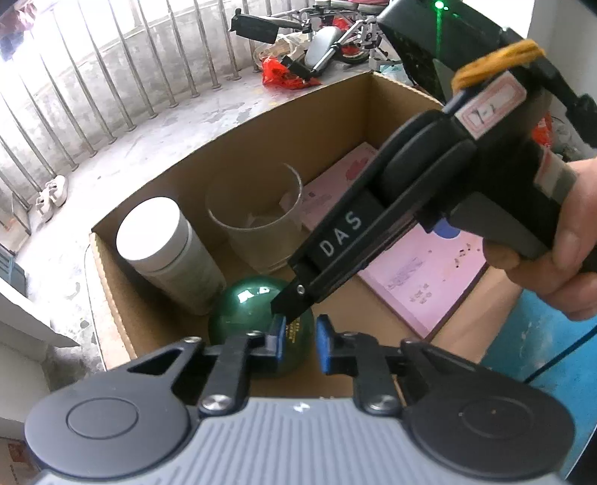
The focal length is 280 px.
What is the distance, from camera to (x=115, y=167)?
123.2cm

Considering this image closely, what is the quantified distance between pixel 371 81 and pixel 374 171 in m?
0.244

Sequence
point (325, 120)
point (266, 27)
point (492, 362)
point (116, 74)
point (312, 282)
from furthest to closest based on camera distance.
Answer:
1. point (116, 74)
2. point (266, 27)
3. point (325, 120)
4. point (492, 362)
5. point (312, 282)

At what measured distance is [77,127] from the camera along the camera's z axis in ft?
3.939

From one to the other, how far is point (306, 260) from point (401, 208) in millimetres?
49

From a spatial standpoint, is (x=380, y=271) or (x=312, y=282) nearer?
(x=312, y=282)

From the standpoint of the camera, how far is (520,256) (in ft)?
0.343

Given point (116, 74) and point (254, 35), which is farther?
point (116, 74)

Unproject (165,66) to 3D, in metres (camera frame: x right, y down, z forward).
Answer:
(-0.796, -1.069, 1.305)

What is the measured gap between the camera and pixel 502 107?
63 mm

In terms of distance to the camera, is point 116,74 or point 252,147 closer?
point 252,147

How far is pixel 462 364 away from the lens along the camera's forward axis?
7.1 centimetres

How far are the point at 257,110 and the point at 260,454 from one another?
1.496 metres

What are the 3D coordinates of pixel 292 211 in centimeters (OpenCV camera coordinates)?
(-0.4, -2.3, 20.8)

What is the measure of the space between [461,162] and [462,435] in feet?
0.236

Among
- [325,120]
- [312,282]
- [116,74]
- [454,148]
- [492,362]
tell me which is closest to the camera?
[454,148]

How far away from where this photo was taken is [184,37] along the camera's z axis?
122.5 centimetres

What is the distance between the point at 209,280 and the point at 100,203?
4.117 ft

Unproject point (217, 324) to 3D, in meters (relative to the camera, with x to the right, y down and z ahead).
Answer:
(-0.059, 0.059, 0.193)

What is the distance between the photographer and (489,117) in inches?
2.58

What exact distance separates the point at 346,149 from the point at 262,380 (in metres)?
0.271

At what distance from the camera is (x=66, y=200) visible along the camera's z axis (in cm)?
115.7

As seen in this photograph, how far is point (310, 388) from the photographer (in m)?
0.207
